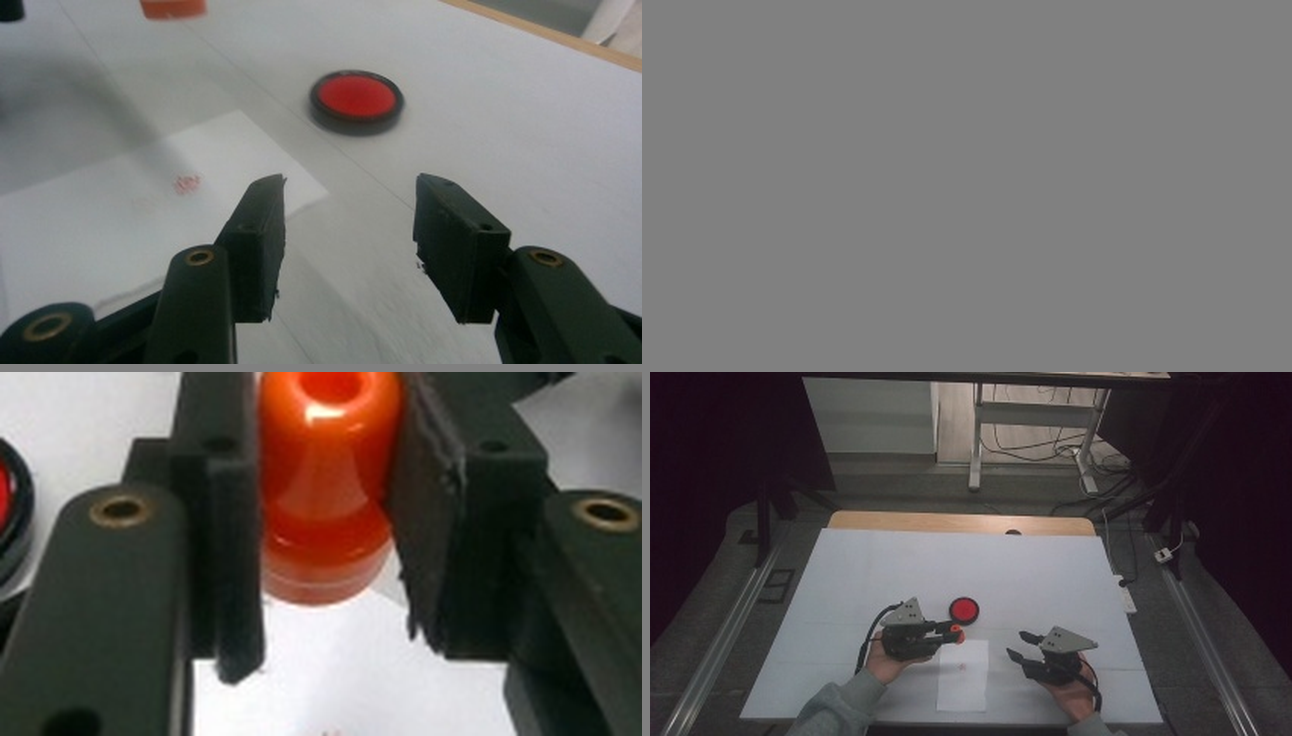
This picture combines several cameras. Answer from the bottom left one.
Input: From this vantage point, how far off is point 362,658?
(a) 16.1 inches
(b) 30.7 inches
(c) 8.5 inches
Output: c
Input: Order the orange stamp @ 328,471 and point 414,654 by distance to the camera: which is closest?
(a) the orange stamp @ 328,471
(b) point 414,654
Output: a
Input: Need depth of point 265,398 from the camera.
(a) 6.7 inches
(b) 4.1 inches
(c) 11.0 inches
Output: b
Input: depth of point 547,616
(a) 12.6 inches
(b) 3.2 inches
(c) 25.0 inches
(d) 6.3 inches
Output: b
